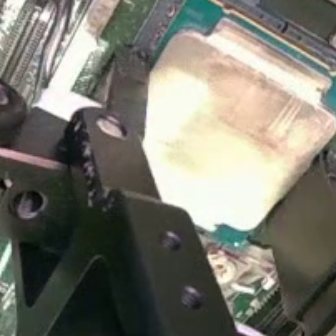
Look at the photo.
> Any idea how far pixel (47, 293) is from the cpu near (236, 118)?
0.06 meters.
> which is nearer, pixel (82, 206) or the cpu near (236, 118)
Pixel (82, 206).
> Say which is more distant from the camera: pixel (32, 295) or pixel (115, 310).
Pixel (32, 295).
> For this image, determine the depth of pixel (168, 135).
0.14 meters.
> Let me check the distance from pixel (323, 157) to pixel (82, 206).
0.07 meters.
